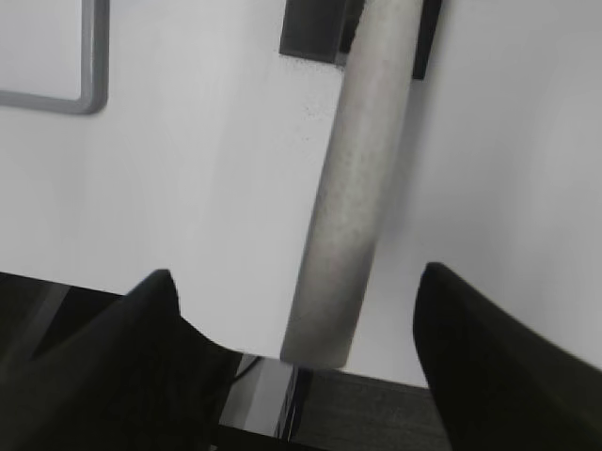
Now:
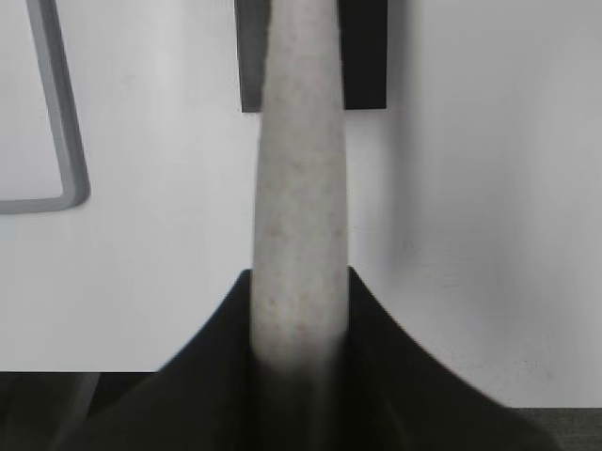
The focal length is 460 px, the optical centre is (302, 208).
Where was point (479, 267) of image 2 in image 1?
[472, 257]
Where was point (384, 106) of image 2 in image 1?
[422, 78]
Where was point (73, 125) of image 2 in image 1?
[104, 30]
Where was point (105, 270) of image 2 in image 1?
[106, 185]
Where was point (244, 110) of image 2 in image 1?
[281, 51]
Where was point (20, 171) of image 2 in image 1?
[39, 65]
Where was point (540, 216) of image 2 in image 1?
[542, 220]
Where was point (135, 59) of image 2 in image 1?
out of view
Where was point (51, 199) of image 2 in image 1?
[65, 100]
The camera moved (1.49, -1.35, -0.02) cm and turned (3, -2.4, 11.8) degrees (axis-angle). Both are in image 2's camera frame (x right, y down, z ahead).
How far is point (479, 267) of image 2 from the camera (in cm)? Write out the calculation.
Match in image 1: (472, 257)
Lens distortion: small
Corrected for the turn = (472, 257) rotated by (-3, 2.4, -11.8) degrees = (504, 244)
Disparity in x = 504 − 479 = 25 px
Pixels from centre = 504 − 302 = 202 px
Depth = (focal length × move right − pixels from centre × move ahead) / disparity = (460 × 1.49 − 202 × (-0.02)) / 25 = (685.4 − (-4.04)) / 25 = 689.44 / 25 = 27.6 cm
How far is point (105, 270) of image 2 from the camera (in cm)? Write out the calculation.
Match in image 1: (106, 185)
Lens distortion: small
Corrected for the turn = (106, 185) rotated by (-3, 2.4, -11.8) degrees = (130, 247)
Disparity in x = 130 − 105 = 25 px
Pixels from centre = 130 − 302 = -172 px
Depth = (focal length × move right − pixels from centre × move ahead) / disparity = (460 × 1.49 − (-172) × (-0.02)) / 25 = (685.4 − 3.44) / 25 = 681.96 / 25 = 27.3 cm
